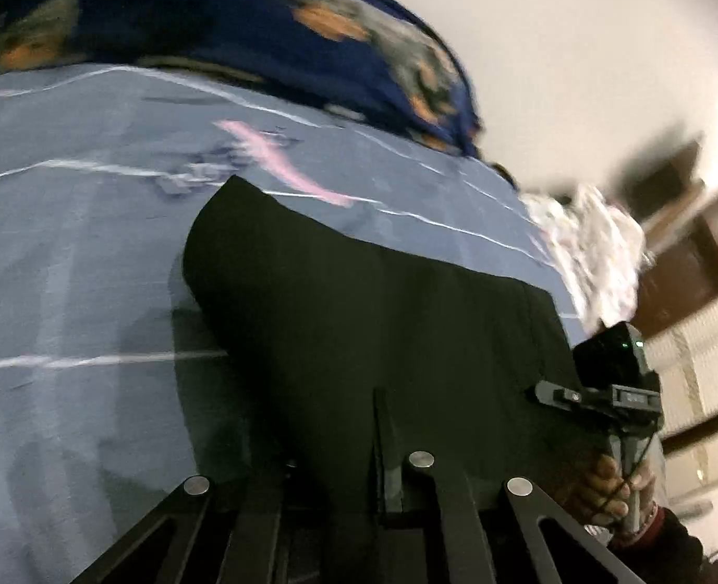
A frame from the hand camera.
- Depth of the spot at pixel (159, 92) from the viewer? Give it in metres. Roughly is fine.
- about 0.19 meters
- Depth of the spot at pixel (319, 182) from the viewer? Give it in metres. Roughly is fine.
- about 0.26 meters
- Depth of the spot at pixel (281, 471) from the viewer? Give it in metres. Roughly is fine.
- about 0.07 meters
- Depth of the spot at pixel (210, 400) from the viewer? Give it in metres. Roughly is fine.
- about 0.14 meters
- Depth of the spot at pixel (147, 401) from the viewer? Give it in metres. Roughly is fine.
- about 0.12 meters
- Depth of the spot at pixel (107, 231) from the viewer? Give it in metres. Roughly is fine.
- about 0.14 meters
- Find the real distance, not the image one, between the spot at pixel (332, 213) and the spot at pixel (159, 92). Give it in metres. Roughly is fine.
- about 0.19 meters
